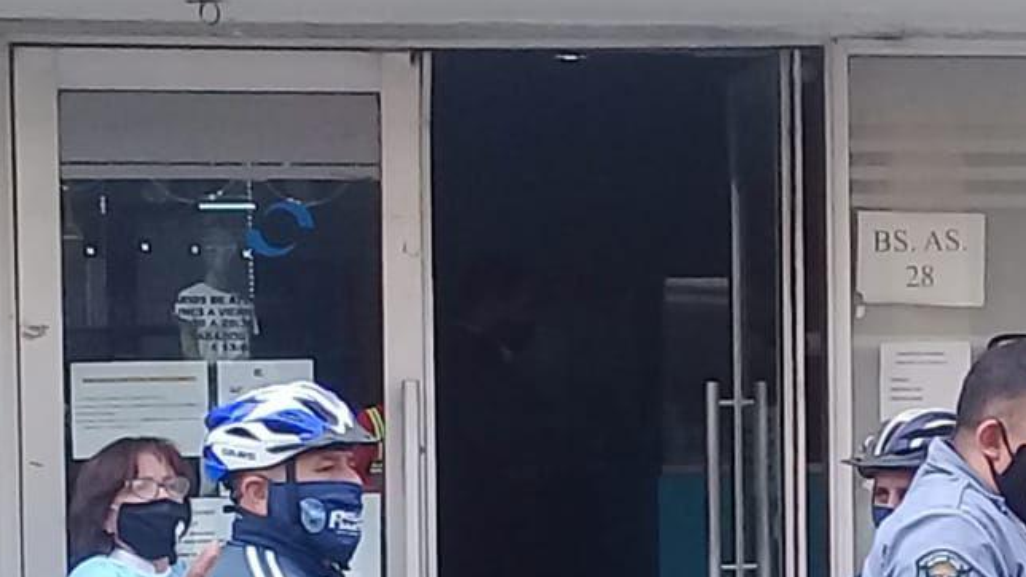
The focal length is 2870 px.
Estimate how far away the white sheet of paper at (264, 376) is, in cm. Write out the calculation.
Endpoints: (215, 384), (313, 360)
True span ~ 25.4 cm
Span in the image = sqrt((313 - 215)**2 + (384 - 360)**2) = 101 px
Depth = focal length * true span / span in the image = 2870 * 25.4 / 101 = 721.8 cm
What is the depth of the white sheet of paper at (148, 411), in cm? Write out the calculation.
Endpoints: (68, 404), (211, 404)
True span ~ 35.5 cm
Span in the image = 211 - 68 = 143 px
Depth = focal length * true span / span in the image = 2870 * 35.5 / 143 = 712.5 cm
